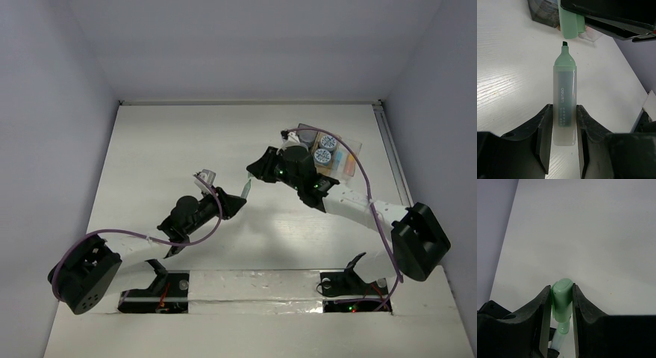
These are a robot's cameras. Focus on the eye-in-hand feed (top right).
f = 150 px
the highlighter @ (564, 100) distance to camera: 14 centimetres.
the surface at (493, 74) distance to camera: 24 centimetres.
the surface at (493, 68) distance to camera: 25 centimetres.
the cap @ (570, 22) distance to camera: 13 centimetres.
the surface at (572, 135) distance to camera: 14 centimetres.
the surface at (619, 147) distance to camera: 3 centimetres.
